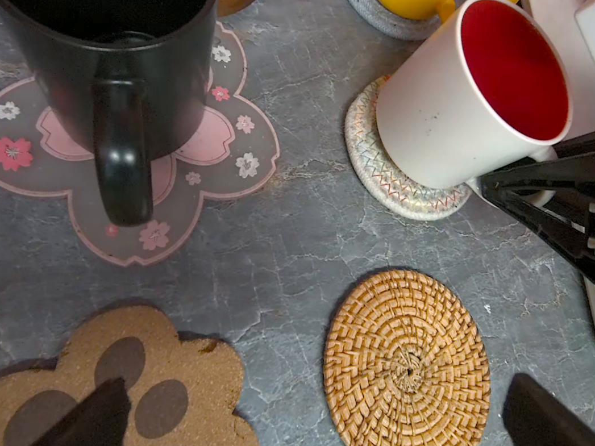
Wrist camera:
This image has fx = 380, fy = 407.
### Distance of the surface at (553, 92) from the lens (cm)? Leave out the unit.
21.1

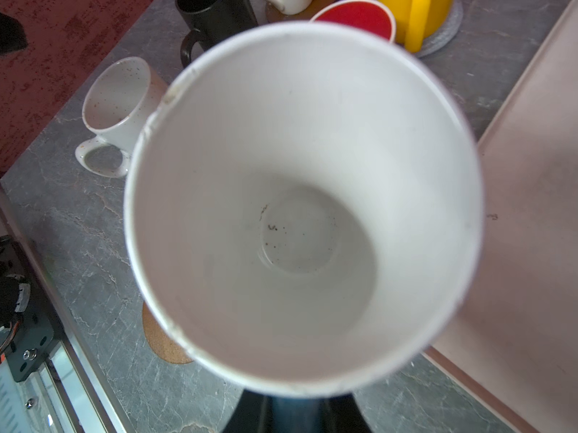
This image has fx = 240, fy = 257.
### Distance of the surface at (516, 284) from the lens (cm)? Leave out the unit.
19.7

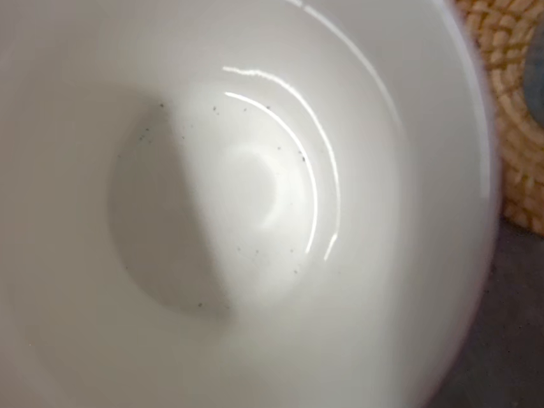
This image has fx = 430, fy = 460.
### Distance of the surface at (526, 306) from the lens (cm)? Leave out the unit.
15.7

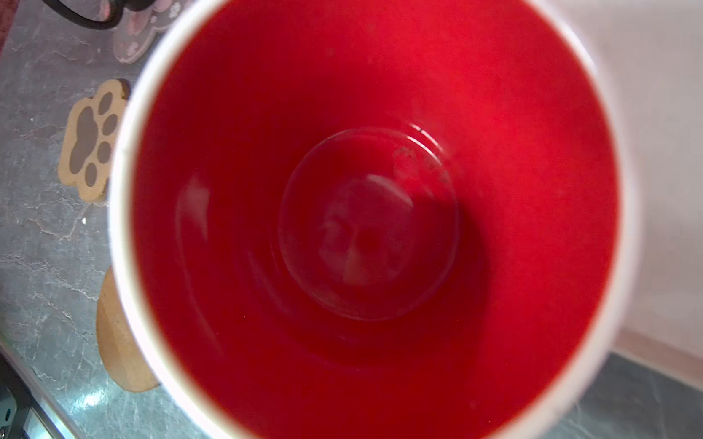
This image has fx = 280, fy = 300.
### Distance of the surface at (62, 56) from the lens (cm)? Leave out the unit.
36.3

